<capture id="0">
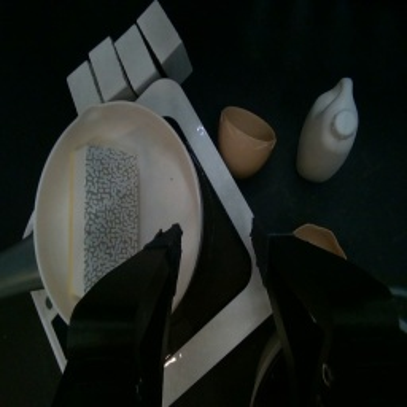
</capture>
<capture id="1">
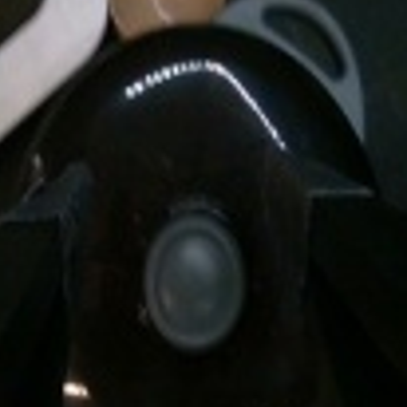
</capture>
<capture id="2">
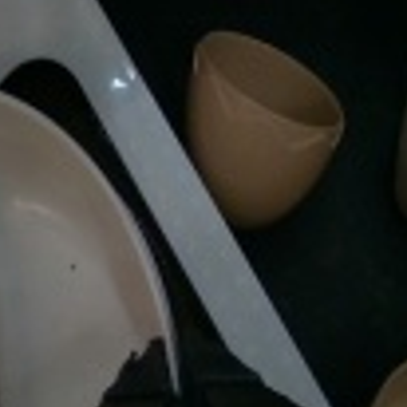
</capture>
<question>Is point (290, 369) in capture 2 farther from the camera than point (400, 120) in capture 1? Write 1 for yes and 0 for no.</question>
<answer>0</answer>
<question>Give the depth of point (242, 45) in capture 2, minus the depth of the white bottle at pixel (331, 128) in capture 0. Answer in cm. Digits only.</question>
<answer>5.4</answer>
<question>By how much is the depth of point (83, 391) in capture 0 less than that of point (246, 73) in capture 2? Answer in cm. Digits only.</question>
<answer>13.3</answer>
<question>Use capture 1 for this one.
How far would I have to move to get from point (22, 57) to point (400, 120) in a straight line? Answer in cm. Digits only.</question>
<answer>15.3</answer>
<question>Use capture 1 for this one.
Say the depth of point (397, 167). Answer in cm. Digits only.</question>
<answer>25.9</answer>
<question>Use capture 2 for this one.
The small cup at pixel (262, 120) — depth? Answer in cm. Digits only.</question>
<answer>18.2</answer>
